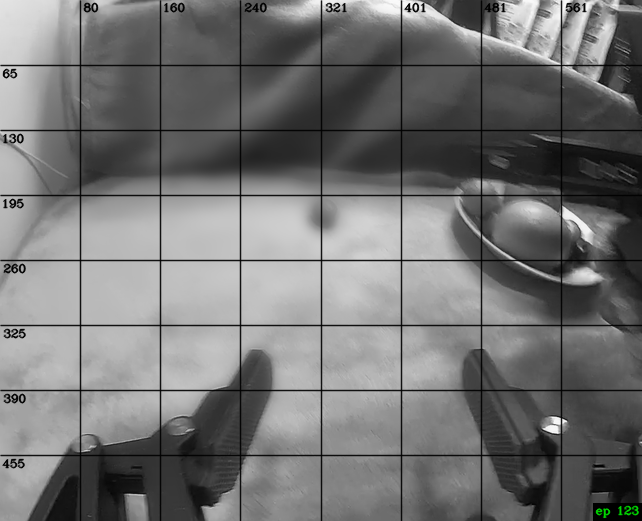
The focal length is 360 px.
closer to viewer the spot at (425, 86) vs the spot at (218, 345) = the spot at (218, 345)
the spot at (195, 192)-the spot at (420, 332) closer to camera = the spot at (420, 332)
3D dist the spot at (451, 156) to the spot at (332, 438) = 161 mm
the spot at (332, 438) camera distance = 172 mm
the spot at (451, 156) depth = 168 mm
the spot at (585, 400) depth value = 186 mm
